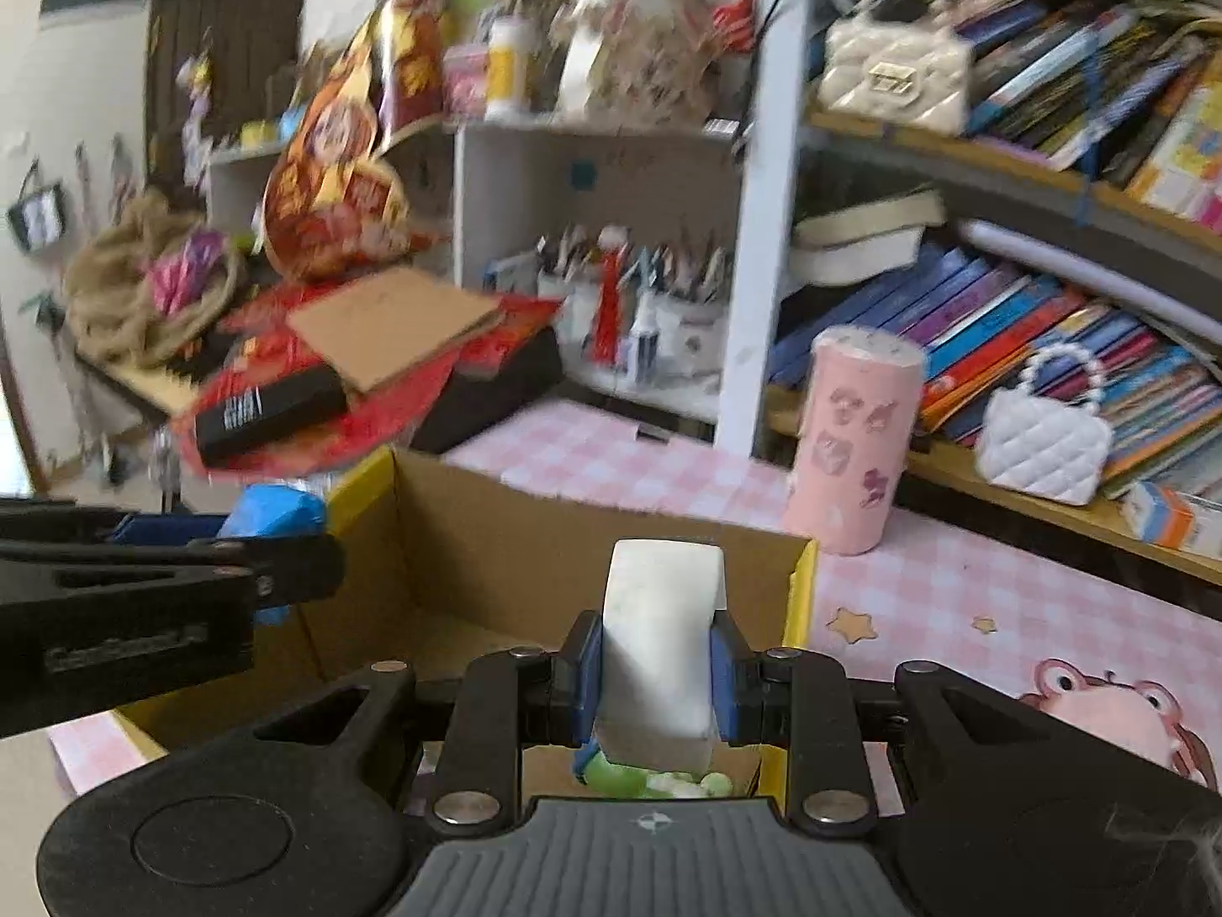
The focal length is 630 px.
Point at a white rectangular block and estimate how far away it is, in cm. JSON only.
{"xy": [659, 641], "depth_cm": 13.2}
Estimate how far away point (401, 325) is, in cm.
66.4
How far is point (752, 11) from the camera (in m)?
0.523
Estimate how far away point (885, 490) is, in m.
0.465
